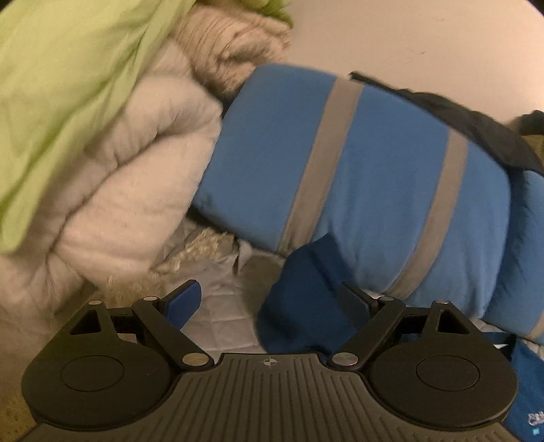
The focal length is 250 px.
The point at (297,131) is more remote from the camera than the point at (92,119) by 0.204 metres.
The distance of the point at (297,131) from the point at (453,171) is about 0.255 metres.
Relative to the camera, the point at (269,151) sits at a depth of 0.357 metres.
